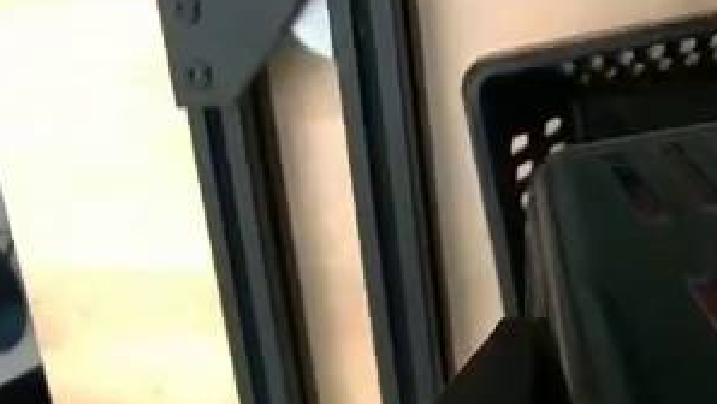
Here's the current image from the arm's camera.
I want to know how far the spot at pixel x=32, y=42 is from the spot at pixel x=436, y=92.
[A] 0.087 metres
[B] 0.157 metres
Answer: B
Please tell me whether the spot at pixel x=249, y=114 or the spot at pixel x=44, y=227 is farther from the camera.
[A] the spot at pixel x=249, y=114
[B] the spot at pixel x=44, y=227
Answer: B
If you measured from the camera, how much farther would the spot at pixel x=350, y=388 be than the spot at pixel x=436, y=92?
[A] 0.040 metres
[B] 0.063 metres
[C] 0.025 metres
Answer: A
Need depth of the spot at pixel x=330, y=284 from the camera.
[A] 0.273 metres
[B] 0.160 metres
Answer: A
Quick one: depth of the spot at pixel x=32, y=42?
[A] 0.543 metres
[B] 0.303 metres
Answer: B
